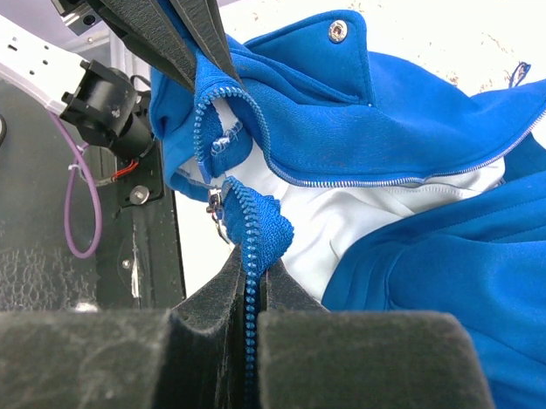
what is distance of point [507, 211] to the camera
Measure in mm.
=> 327 mm from the camera.
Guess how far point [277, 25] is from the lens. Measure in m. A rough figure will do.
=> Close to 0.57 m.
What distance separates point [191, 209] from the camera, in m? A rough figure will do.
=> Looks like 0.48 m.
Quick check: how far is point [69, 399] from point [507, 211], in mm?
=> About 386 mm.
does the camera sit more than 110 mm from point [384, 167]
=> Yes.
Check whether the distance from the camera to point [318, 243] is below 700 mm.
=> Yes.
